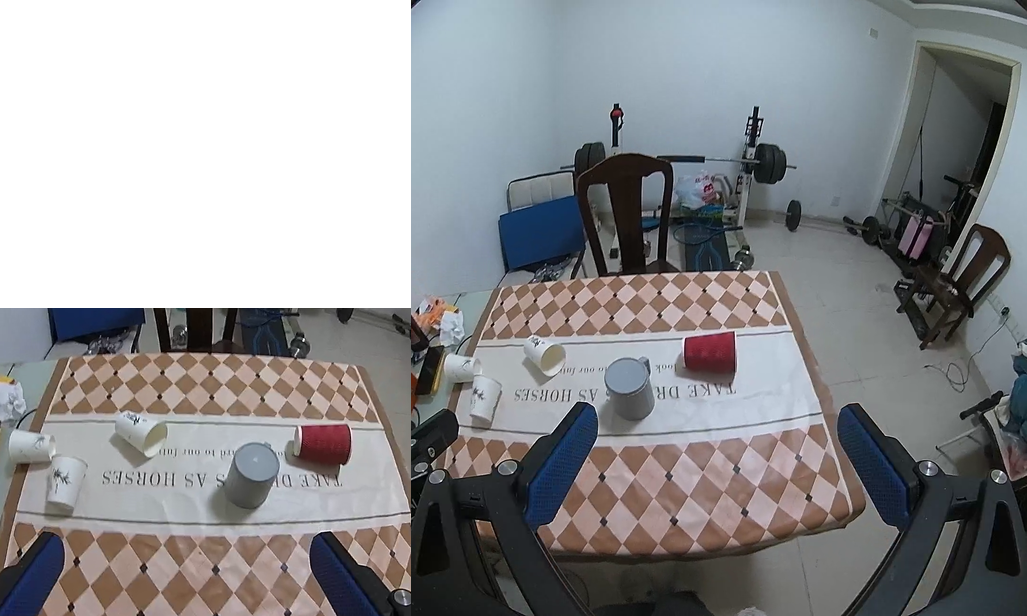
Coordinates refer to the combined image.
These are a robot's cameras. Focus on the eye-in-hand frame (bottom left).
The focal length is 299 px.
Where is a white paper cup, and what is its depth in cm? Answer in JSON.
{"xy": [140, 434], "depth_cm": 55.3}
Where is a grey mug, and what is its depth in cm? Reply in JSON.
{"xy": [252, 475], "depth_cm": 46.2}
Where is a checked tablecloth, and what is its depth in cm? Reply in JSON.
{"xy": [183, 564], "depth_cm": 47.7}
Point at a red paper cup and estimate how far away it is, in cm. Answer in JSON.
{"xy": [324, 444], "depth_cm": 53.9}
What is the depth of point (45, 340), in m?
1.237
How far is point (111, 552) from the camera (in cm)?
48.7
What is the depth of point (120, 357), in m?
0.772
